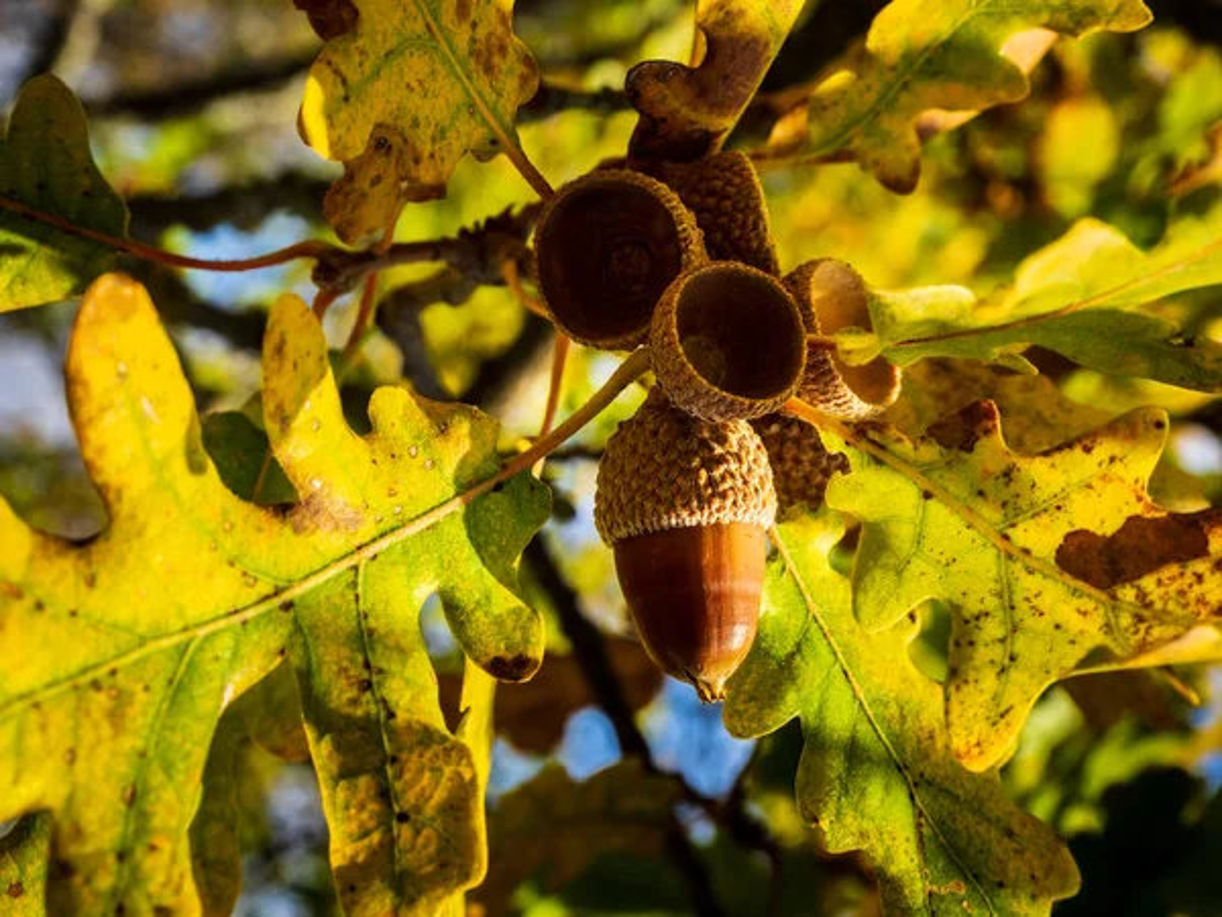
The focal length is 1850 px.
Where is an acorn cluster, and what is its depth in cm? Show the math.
Pixel: (703, 390)
Opposite edges: (683, 166), (719, 695)
Size in pixels = sqrt((719 - 683)**2 + (695 - 166)**2) = 530 px
Actual size ~ 5.0 cm
Depth = focal length * actual size / size in pixels = 1850 * 5.0 / 530 = 17.5 cm
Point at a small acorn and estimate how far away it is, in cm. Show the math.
Pixel: (689, 536)
Opposite edges: (656, 390), (709, 699)
Size in pixels = sqrt((709 - 656)**2 + (699 - 390)**2) = 314 px
Actual size ~ 2.9 cm
Depth = focal length * actual size / size in pixels = 1850 * 2.9 / 314 = 17.1 cm
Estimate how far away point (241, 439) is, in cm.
20.2
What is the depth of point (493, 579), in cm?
16.8
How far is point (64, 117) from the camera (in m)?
0.183
